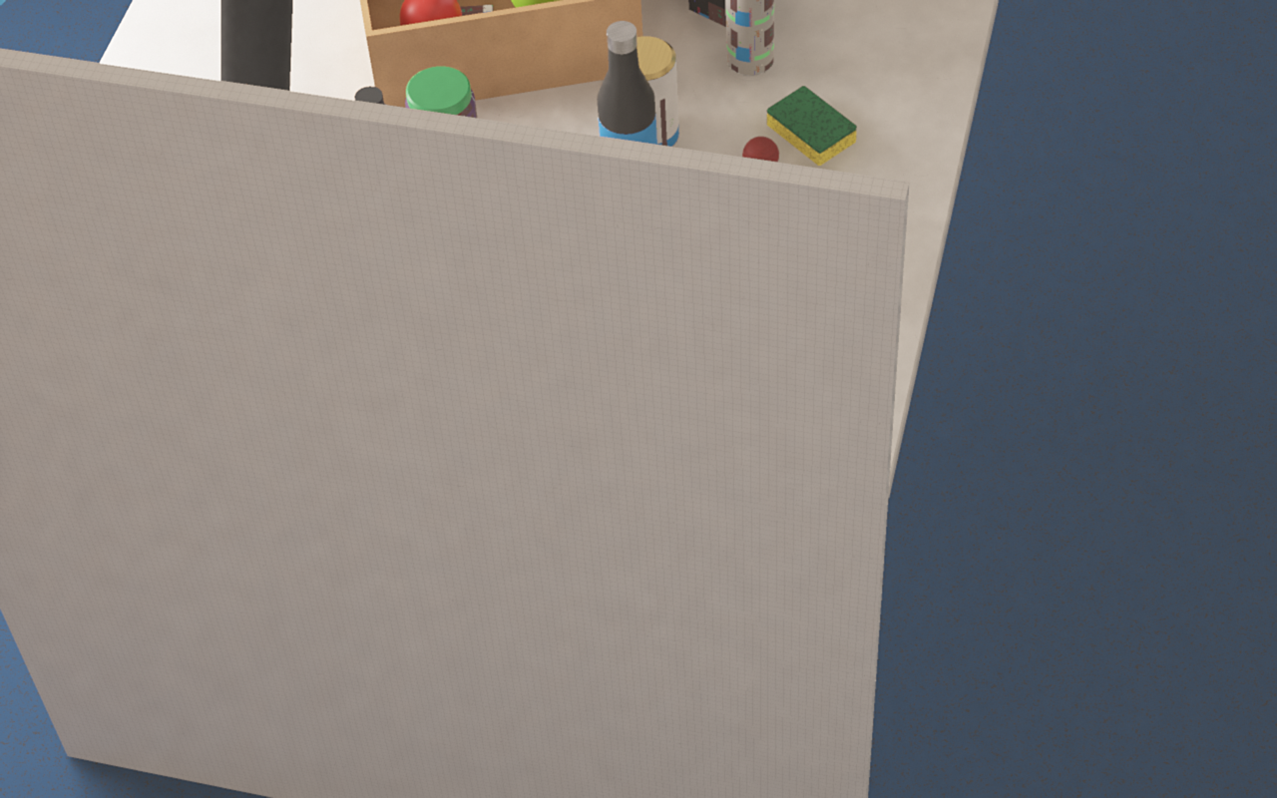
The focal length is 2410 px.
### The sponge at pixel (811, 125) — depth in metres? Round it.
2.6

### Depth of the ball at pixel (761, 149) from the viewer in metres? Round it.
2.6

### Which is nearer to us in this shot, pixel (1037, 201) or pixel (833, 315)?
pixel (833, 315)

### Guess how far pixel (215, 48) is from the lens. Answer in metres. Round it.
2.8

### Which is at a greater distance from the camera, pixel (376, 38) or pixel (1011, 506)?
pixel (1011, 506)

